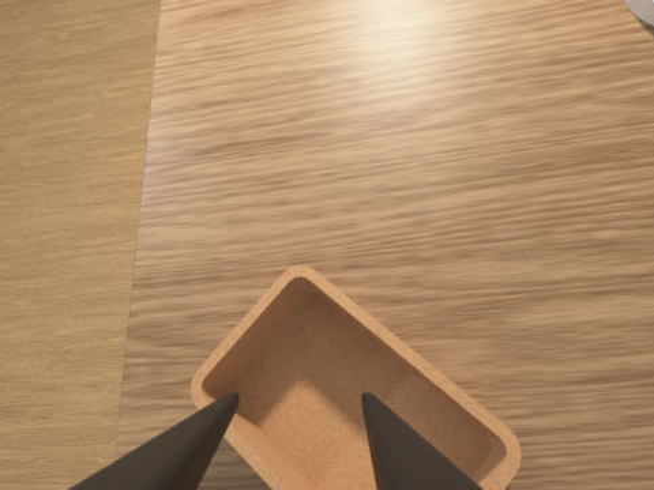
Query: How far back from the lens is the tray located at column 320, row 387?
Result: 28.7 centimeters
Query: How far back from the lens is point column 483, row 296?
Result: 29.3 centimeters
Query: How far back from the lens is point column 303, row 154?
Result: 35.3 centimeters
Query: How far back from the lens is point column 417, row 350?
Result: 28.8 centimeters
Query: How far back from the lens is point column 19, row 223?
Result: 130.4 centimeters
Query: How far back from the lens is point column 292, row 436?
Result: 28.0 centimeters
